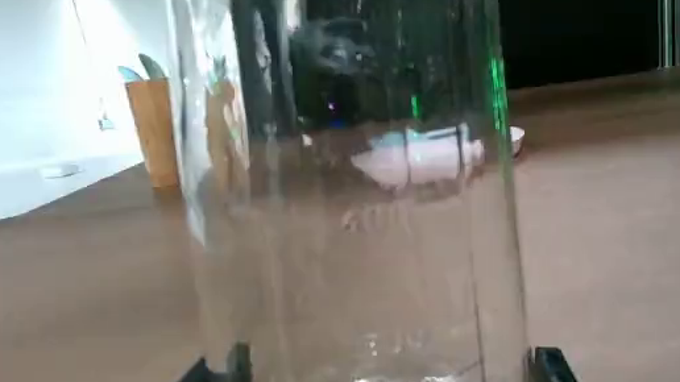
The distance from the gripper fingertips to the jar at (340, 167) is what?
0.07 m.

